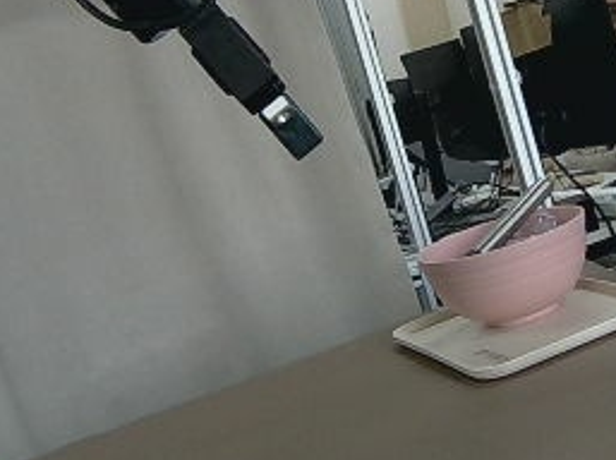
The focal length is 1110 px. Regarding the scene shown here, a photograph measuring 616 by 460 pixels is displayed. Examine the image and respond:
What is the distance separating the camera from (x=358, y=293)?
2.02 metres

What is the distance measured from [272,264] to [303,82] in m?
0.33

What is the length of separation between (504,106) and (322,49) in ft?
2.10

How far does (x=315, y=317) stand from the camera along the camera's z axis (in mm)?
2001

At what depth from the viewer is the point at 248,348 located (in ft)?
6.49

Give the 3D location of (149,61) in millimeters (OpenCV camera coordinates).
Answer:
(-266, -289, 1947)

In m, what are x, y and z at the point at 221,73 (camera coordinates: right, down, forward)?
(-0.045, -0.083, 0.595)

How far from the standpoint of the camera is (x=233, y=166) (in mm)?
1975

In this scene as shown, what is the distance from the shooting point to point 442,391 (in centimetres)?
107.0

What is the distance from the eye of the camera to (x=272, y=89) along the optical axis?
0.59 meters

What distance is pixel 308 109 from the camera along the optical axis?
1995 mm

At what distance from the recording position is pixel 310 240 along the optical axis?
6.565 ft

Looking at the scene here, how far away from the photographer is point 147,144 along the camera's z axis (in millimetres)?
1946

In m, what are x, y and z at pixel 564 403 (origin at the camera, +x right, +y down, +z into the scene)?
(0.215, 0.147, 0.921)
